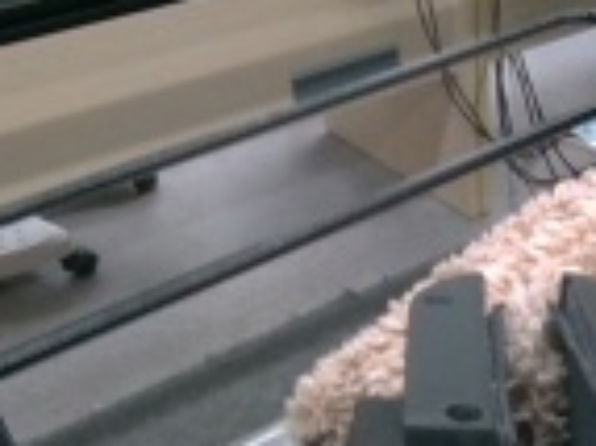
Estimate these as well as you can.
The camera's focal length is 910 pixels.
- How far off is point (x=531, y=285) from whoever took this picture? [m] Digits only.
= 0.11
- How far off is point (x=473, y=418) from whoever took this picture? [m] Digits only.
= 0.08
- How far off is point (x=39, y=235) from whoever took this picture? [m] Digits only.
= 1.79
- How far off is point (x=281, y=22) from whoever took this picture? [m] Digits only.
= 1.48
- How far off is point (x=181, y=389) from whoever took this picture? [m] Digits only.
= 1.51
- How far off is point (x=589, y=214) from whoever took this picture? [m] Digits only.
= 0.13
